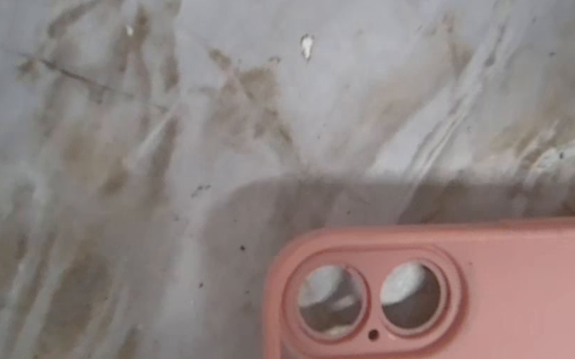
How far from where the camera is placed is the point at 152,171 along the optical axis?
0.329 ft

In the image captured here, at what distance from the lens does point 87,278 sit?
0.328ft

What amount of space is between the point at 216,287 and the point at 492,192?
0.213ft

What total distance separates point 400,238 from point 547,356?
0.149ft

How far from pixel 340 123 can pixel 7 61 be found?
0.226ft

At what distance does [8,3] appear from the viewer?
9.5 cm

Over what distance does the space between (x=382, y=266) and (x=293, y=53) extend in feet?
0.15

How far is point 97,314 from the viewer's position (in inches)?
3.97

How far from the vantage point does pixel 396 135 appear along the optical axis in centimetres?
10.5

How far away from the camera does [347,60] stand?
4.06 inches

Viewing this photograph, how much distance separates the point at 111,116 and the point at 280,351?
0.06 metres

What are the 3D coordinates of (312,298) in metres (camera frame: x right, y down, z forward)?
(0.005, 0.025, 0.103)

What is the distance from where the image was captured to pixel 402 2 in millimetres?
104

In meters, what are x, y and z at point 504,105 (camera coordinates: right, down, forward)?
(0.048, -0.015, 0.107)

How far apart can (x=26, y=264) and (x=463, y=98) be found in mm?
100

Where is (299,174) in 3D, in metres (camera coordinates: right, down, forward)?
(0.002, 0.000, 0.104)

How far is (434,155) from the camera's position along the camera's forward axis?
0.11 metres

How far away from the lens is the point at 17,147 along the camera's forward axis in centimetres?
9.7
